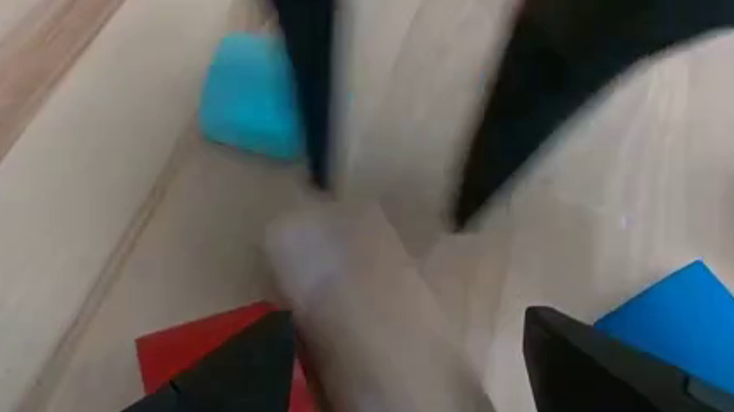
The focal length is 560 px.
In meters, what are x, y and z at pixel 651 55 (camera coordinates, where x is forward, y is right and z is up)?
(0.103, 0.051, 0.027)

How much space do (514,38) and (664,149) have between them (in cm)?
7.4

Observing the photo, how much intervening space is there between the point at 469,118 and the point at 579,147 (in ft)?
0.112

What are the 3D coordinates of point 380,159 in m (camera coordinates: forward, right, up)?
(0.162, 0.004, 0.013)

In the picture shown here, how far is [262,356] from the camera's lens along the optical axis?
0.276ft

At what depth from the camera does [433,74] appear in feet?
0.597

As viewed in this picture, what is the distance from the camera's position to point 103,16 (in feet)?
0.596

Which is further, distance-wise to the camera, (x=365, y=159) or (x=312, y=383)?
(x=365, y=159)

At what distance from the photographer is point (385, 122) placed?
170 mm

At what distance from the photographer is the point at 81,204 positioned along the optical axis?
145 mm

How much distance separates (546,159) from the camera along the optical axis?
0.551 ft

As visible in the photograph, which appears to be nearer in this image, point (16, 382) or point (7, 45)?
point (16, 382)

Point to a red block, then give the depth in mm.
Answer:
(180, 349), 109 mm

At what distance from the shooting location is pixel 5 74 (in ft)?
0.542

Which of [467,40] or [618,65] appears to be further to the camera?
[467,40]

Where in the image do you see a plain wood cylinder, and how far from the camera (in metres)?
[365, 347], 0.108 metres

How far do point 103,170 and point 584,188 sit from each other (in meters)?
0.136

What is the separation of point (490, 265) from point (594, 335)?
56mm

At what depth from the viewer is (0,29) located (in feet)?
0.573
